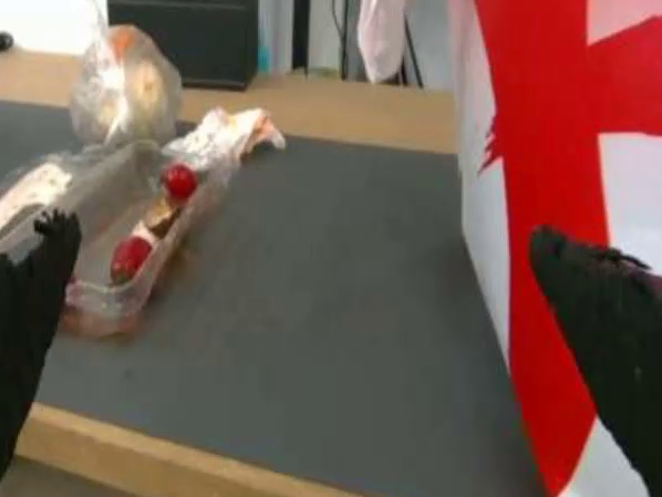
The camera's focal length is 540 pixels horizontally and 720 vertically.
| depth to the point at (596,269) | 0.109 meters |
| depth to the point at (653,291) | 0.098 meters |
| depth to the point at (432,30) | 3.030 meters |
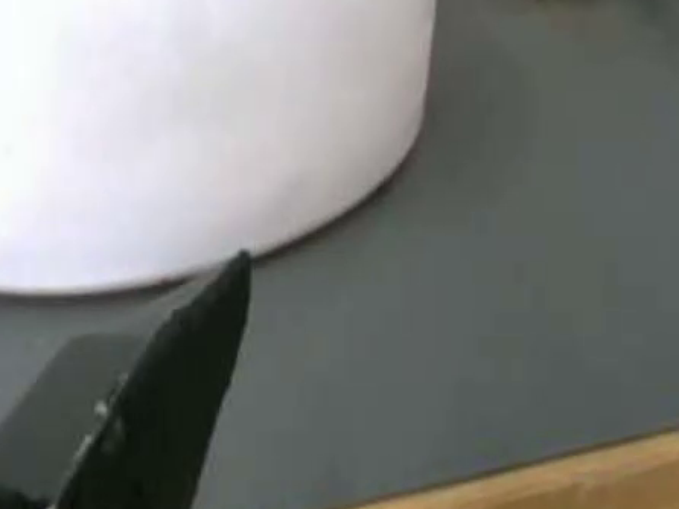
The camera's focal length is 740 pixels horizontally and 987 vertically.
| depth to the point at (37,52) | 0.173 meters |
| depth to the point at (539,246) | 0.212 meters |
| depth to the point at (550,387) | 0.168 meters |
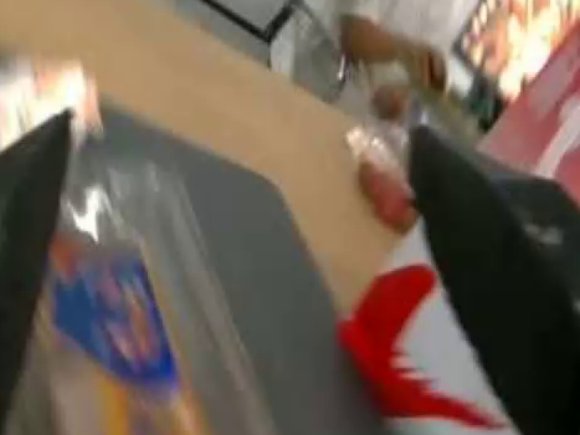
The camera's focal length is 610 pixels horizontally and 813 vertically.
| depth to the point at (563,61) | 0.336 meters |
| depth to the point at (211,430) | 0.303 meters |
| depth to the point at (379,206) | 0.705 meters |
